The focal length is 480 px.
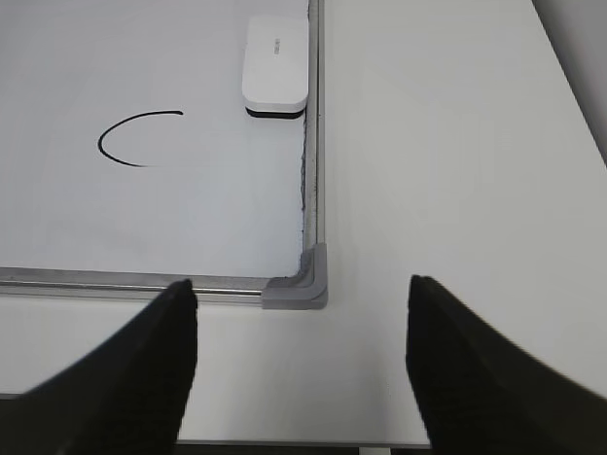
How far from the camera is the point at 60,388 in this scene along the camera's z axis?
0.244 ft

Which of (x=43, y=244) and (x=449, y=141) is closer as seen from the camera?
(x=43, y=244)

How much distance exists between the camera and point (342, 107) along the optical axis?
463 millimetres

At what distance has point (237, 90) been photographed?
1.524 ft

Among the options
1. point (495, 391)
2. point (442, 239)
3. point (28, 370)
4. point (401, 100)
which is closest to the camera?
point (495, 391)

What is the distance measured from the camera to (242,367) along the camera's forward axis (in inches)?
12.78

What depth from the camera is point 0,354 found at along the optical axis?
323 mm

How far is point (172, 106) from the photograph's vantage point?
0.449 meters

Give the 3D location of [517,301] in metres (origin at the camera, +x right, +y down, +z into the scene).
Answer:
(0.158, 0.055, 0.357)

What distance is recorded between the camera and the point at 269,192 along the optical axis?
399 millimetres

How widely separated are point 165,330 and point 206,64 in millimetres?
438

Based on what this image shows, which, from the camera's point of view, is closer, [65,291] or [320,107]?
[65,291]

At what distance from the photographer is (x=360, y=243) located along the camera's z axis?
37.9cm

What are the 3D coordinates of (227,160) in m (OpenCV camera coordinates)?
(-0.067, -0.058, 0.415)

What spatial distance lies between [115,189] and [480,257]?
299mm

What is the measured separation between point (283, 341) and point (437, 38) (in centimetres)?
38.5

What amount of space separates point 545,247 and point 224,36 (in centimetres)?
37.8

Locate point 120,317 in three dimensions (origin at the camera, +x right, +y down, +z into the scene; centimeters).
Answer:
(-12.9, 6.3, 34.0)

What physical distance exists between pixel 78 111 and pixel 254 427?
1.056 ft

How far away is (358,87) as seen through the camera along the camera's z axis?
48.0cm

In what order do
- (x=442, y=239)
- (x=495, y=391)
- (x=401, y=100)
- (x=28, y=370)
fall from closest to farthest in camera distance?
(x=495, y=391) → (x=28, y=370) → (x=442, y=239) → (x=401, y=100)

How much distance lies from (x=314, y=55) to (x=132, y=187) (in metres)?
0.225

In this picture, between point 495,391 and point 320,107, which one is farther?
point 320,107
